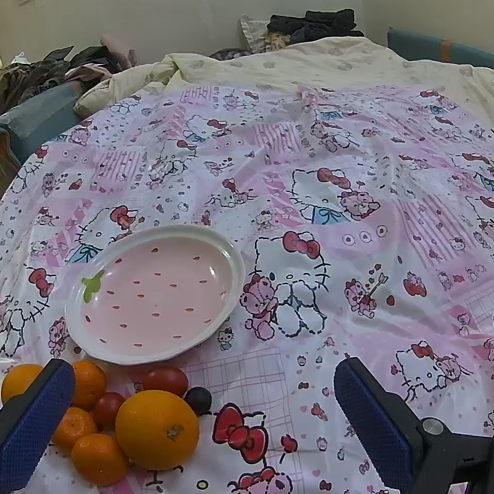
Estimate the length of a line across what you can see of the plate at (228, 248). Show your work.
True span: about 19.6 cm
Opposite edges: (65, 318), (245, 272)
Apparent span = sqrt((245 - 65)^2 + (318 - 272)^2) = 186 px
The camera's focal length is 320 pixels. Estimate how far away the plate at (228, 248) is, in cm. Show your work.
Distance = focal length * true span / apparent span = 320 * 19.6 / 186 = 33.7 cm
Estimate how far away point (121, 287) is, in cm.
36.9
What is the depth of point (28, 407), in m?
0.078
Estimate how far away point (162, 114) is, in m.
0.672
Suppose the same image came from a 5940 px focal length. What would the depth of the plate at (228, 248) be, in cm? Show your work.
Distance = focal length * true span / apparent span = 5940 * 19.6 / 186 = 625.9 cm
